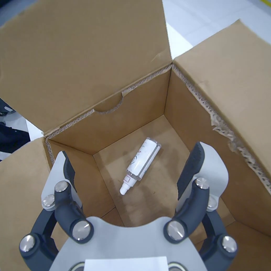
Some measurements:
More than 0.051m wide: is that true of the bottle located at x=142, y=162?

No

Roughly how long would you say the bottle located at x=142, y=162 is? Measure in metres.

That's around 0.135m.

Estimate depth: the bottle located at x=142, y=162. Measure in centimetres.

Maybe 27.0cm.

